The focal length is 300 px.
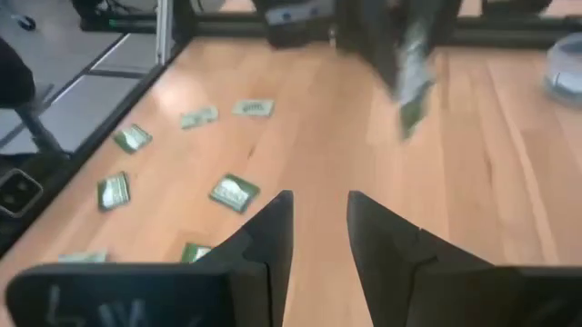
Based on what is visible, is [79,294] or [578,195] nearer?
[79,294]

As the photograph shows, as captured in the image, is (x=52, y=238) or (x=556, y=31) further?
(x=556, y=31)

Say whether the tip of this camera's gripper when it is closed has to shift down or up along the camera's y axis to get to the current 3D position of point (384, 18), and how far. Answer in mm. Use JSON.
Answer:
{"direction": "up", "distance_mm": 99}

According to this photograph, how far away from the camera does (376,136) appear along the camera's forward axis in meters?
0.39

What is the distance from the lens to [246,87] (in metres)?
0.49

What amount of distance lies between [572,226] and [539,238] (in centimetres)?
3.7

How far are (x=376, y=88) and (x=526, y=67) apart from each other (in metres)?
0.23

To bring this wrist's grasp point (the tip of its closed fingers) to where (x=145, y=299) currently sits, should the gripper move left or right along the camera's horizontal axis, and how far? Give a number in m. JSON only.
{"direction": "left", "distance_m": 0.028}

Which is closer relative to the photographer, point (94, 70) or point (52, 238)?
point (52, 238)

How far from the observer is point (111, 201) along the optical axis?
0.36 m

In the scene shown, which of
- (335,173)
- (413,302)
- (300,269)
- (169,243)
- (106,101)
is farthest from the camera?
(106,101)

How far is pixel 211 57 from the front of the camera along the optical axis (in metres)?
0.57

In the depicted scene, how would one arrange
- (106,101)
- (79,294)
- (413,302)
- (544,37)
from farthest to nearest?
(106,101) > (544,37) > (413,302) > (79,294)

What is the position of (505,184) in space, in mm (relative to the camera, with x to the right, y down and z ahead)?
(241, 24, 326)

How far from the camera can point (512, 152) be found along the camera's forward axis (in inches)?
13.89

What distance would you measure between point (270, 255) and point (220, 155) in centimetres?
34.5

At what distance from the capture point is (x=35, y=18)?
10.715 ft

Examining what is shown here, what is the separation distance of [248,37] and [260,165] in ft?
1.13

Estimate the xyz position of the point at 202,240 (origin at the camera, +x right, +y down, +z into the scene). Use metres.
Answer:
(-0.095, 0.084, 0.322)

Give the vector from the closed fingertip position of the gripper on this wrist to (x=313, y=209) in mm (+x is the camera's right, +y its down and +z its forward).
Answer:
(17, 34, 225)

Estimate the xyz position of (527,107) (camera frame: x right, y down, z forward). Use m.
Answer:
(0.325, -0.075, 0.397)

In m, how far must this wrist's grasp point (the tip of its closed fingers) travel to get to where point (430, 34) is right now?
0.12

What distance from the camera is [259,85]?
19.44 inches

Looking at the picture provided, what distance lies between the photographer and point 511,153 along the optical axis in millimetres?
352

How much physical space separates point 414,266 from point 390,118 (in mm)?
379

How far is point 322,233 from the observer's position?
0.31 meters

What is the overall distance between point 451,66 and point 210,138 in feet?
1.30
